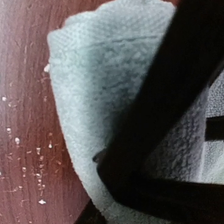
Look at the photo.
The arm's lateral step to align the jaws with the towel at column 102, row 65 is 1 cm left.
